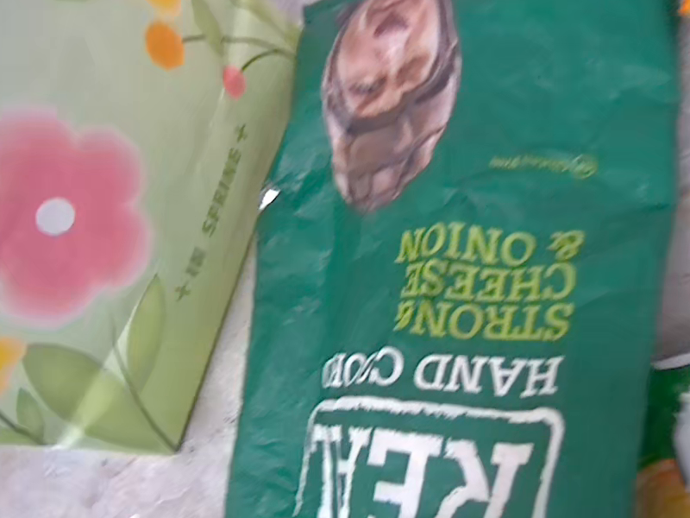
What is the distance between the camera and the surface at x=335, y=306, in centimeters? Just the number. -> 23.9
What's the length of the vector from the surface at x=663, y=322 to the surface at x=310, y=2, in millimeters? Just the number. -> 267
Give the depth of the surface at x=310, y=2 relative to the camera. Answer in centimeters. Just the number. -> 35.2
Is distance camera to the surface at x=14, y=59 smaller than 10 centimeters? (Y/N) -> N
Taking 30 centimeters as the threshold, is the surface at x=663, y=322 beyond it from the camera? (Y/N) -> N
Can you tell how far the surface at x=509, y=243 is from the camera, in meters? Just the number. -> 0.191
